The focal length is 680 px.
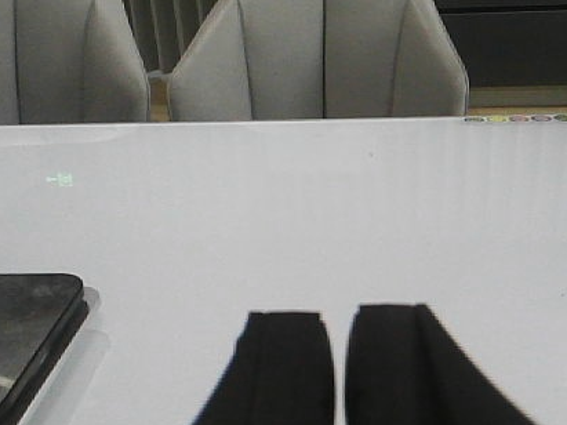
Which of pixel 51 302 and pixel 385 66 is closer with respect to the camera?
pixel 51 302

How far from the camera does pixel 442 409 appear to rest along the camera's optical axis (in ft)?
0.287

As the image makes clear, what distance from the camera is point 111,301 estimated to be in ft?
1.672

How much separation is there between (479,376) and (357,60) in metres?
1.085

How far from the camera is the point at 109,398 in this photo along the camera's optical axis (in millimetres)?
414

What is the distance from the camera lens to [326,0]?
3.790ft

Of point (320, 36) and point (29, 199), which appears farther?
point (320, 36)

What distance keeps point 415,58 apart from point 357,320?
0.997 m

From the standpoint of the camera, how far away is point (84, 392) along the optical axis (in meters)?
0.419

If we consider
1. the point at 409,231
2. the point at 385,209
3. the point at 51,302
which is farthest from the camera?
the point at 385,209

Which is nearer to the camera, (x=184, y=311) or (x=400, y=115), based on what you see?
(x=184, y=311)

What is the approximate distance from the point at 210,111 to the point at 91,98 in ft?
0.660

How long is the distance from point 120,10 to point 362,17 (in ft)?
1.349

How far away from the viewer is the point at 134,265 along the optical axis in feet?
1.831

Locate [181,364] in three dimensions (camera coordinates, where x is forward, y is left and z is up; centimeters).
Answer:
(43.7, 6.3, -9.5)

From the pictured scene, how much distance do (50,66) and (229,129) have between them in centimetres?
48.1

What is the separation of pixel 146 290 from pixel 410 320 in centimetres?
42.6

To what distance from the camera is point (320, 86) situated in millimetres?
1177

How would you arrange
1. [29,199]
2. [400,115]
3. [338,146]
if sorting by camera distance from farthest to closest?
[400,115] → [338,146] → [29,199]

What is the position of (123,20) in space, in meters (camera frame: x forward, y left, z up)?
(1.147, 0.269, 0.324)

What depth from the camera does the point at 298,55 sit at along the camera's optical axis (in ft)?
3.814

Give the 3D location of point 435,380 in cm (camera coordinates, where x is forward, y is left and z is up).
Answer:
(9.5, -2.1, -2.3)

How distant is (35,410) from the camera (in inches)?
14.91
